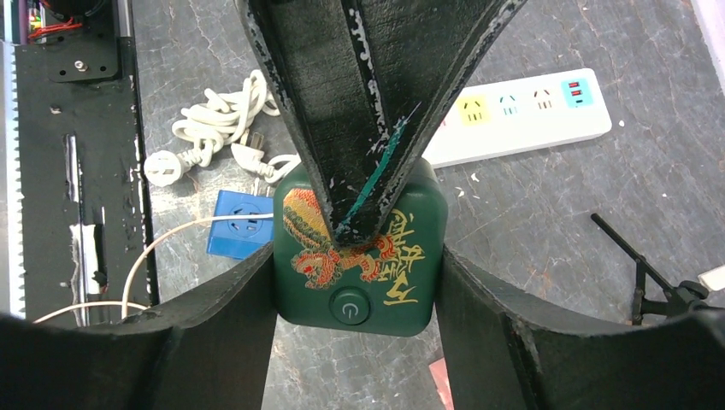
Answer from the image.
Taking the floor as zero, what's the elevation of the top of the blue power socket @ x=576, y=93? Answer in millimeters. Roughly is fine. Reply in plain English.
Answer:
It reaches 31 mm.
